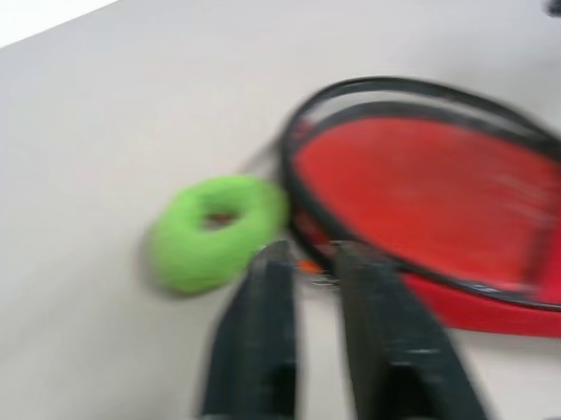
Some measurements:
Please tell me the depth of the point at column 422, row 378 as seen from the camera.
roughly 6.2 cm
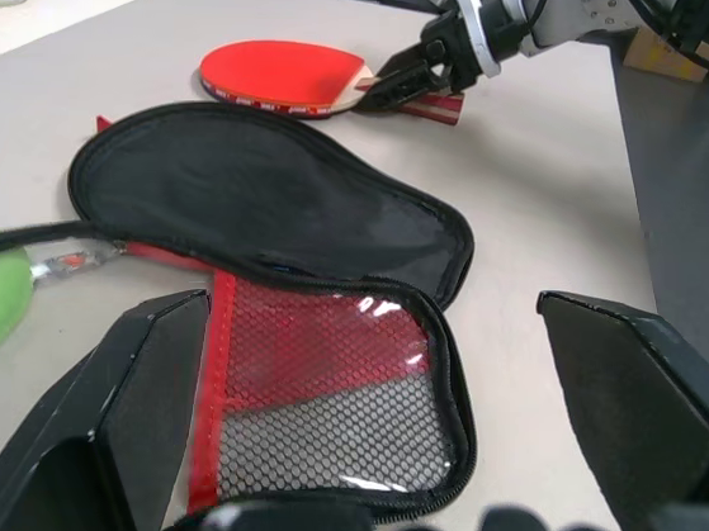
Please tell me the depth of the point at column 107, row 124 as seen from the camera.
roughly 38.5 cm
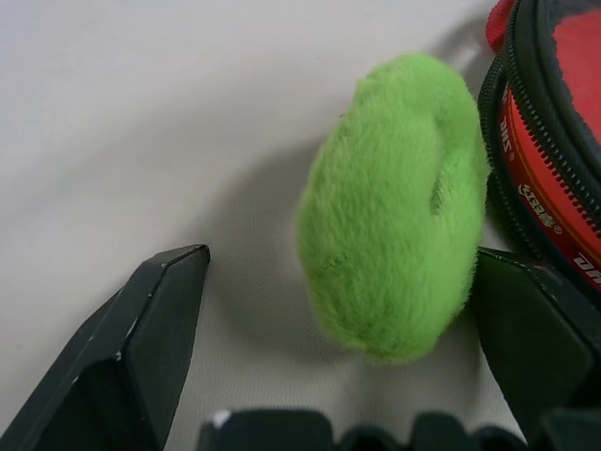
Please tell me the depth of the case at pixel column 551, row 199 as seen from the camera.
roughly 9.3 cm
